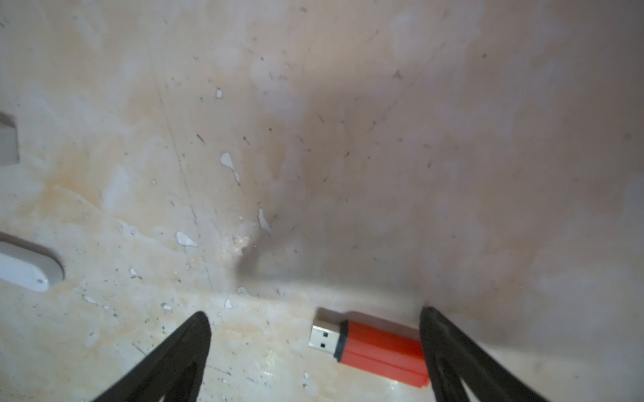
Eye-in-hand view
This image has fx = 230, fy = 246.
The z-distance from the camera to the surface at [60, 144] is 10.7 cm.
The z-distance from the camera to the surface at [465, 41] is 7.4 cm.
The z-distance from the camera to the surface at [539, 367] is 9.8 cm.
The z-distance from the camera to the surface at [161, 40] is 8.8 cm.
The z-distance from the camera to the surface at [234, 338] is 12.1 cm.
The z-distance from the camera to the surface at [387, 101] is 8.2 cm.
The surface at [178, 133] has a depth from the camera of 9.7 cm.
